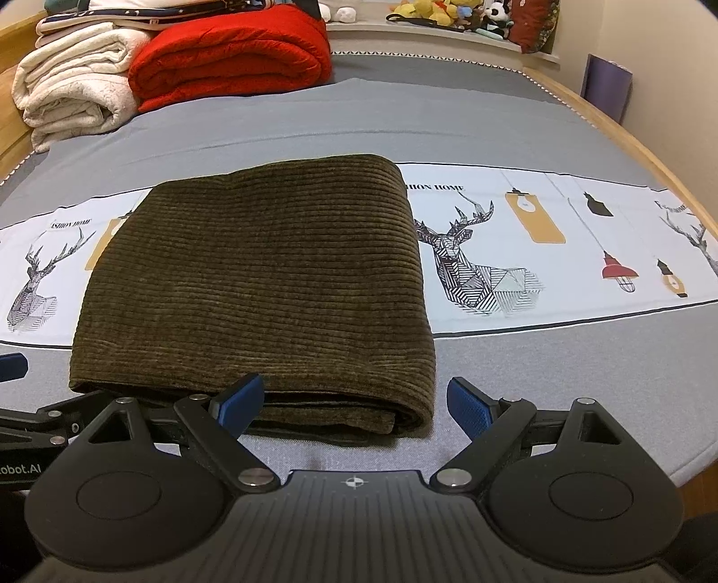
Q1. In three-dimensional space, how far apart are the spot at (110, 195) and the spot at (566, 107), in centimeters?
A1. 130.4 centimeters

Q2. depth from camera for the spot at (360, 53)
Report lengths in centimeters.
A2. 110.1 centimeters

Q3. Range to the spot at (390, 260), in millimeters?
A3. 283 millimeters

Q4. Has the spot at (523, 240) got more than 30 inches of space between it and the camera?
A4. No

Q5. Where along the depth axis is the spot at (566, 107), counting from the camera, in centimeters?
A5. 82.7 centimeters

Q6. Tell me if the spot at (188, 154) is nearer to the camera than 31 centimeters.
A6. No

